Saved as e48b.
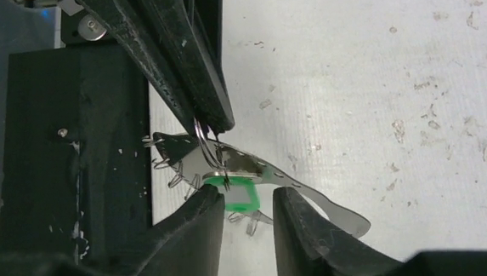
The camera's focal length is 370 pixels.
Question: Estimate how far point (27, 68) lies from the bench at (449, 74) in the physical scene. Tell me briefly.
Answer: About 406 mm.

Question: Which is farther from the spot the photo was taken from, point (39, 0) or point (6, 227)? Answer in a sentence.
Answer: That would be point (39, 0).

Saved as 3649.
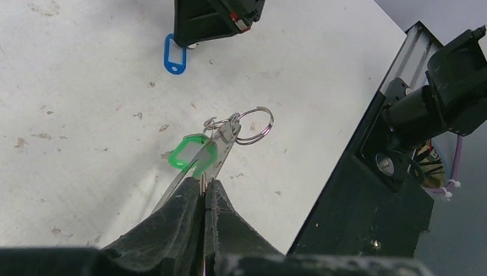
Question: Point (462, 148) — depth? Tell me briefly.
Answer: About 591 mm from the camera.

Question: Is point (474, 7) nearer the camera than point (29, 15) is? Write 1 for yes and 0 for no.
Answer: 0

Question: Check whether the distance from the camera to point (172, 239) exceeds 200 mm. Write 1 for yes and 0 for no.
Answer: 0

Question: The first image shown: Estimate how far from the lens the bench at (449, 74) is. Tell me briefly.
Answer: 341 mm or so.

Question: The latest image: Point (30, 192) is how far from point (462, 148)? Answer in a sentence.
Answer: It's about 600 mm.

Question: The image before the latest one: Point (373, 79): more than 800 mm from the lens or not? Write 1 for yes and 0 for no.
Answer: 0

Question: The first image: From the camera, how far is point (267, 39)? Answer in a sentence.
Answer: Point (267, 39) sits about 361 mm away.

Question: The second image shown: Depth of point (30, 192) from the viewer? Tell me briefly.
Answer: Around 238 mm.

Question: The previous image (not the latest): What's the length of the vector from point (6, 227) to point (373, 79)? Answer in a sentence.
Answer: It's about 358 mm.

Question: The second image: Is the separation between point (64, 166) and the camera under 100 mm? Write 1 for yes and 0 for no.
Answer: 0

